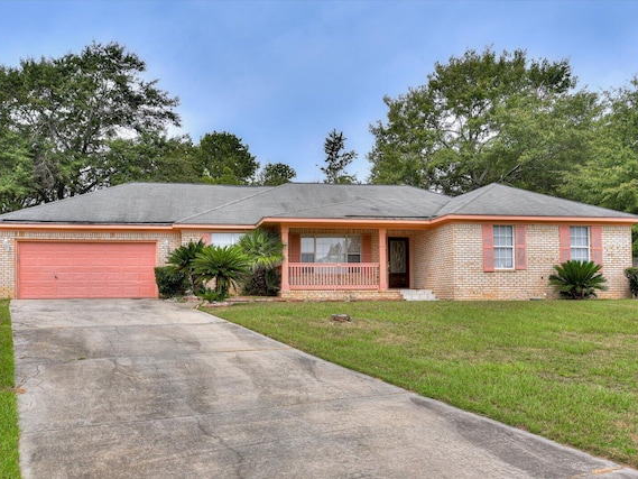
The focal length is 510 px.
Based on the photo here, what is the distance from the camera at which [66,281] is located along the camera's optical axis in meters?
17.0

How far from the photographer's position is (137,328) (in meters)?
9.74

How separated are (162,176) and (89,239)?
42.0ft

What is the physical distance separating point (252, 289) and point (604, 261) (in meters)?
11.4

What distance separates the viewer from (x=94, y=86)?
94.8 feet

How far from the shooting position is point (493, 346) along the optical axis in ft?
27.3

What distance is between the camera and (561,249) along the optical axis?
16.4 metres

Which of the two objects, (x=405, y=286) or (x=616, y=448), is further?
(x=405, y=286)

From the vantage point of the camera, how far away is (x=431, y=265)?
58.0ft

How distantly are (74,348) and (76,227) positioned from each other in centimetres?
1032

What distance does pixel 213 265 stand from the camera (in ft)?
44.9

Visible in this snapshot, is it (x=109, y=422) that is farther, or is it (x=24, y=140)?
(x=24, y=140)

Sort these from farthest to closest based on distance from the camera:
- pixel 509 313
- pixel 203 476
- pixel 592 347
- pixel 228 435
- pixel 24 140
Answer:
1. pixel 24 140
2. pixel 509 313
3. pixel 592 347
4. pixel 228 435
5. pixel 203 476

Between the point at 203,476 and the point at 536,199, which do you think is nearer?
the point at 203,476

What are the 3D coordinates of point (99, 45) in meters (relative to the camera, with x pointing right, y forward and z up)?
(-12.99, 30.08, 11.46)

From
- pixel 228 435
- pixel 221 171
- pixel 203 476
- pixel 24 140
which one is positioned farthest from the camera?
pixel 221 171

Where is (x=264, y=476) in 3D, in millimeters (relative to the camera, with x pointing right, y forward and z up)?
(-383, 3564, -1644)

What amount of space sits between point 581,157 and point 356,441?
29.2m

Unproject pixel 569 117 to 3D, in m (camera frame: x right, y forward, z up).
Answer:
(14.71, 30.61, 7.19)

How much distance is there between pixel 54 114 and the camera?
28.1 meters

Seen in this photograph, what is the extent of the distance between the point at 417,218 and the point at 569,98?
1961 cm

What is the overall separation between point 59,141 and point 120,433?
2825 cm

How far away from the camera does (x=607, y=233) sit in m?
16.8
